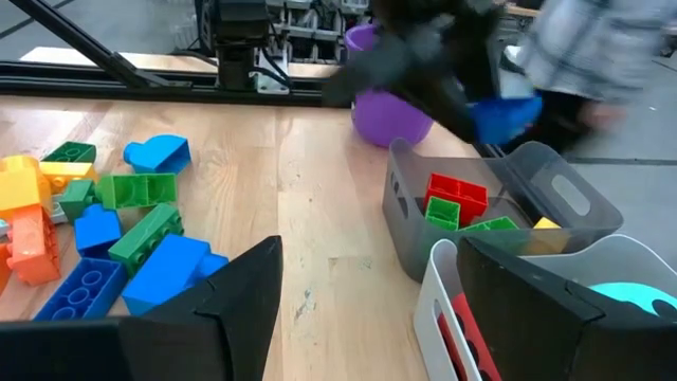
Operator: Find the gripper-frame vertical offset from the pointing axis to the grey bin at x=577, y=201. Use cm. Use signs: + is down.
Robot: 8
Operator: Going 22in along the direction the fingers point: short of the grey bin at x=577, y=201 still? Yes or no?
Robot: No
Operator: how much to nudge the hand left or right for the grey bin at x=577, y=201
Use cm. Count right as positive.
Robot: 23
